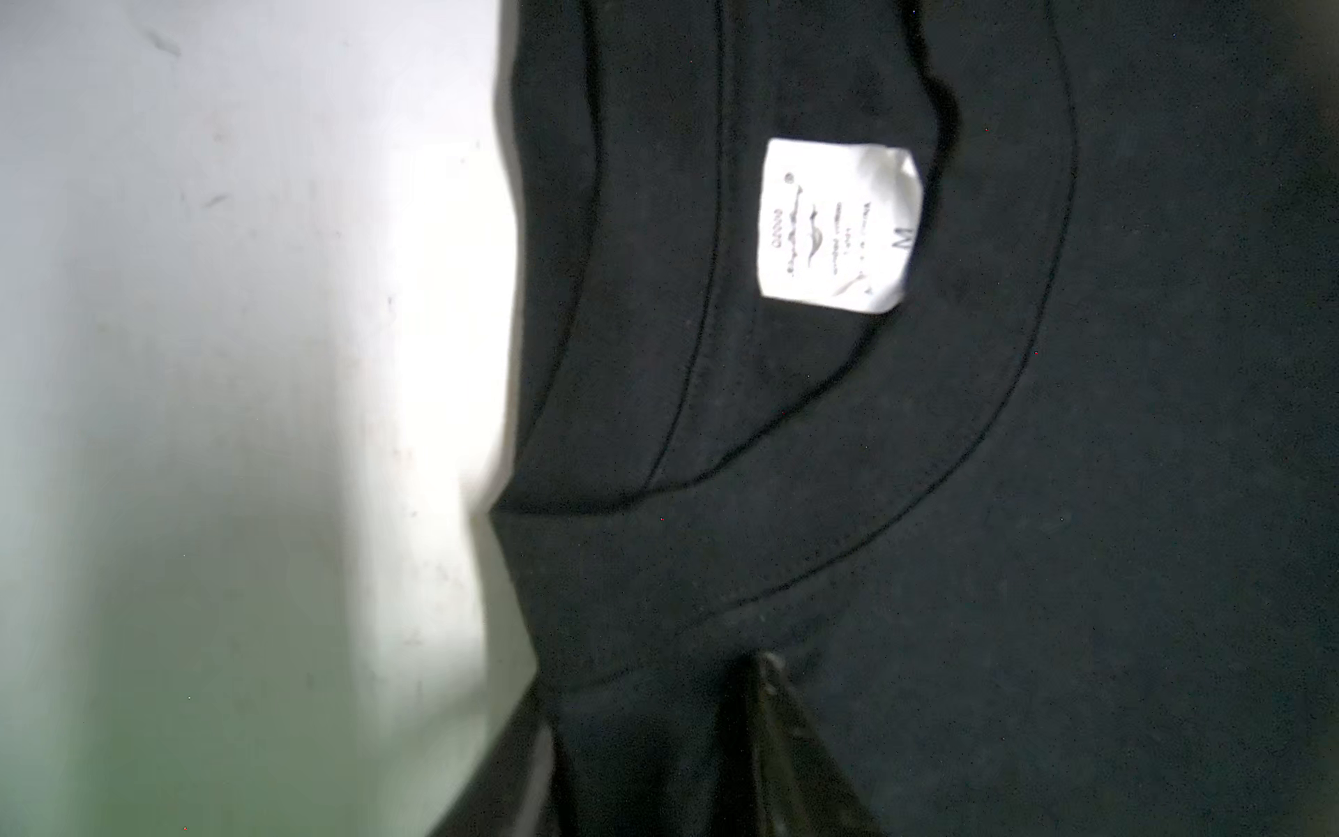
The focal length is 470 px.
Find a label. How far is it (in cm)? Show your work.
Location: (838, 224)
Opposite edges: (759, 217), (916, 234)
Span in the image = √((916 − 759)² + (234 − 217)²) = 158 px
Physical span ≈ 3.0 cm
Depth = focal length × physical span ÷ span in the image = 470 × 3.0 ÷ 158 = 8.9 cm
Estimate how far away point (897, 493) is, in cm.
8.7
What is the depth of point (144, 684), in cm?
8.7
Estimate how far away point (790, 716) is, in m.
0.06
